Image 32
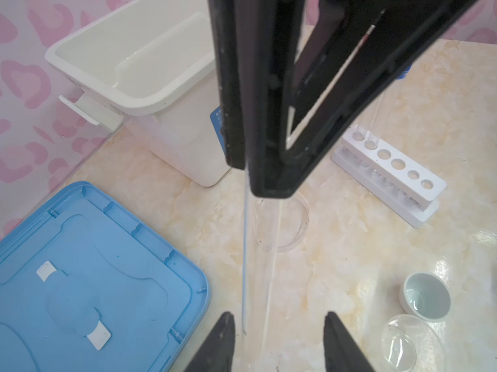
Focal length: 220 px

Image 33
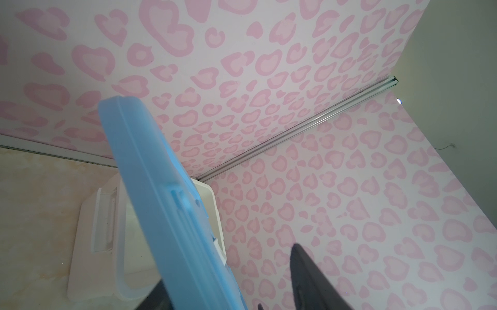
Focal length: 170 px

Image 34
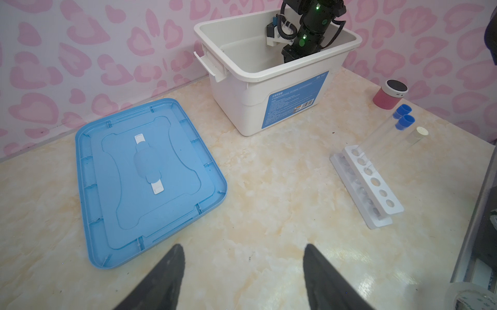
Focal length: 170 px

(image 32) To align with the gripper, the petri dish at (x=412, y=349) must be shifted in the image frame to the left.
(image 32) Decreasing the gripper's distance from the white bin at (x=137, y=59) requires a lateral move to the left.
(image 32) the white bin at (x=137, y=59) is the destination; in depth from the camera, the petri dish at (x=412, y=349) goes farther
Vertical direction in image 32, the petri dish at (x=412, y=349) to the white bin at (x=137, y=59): up.
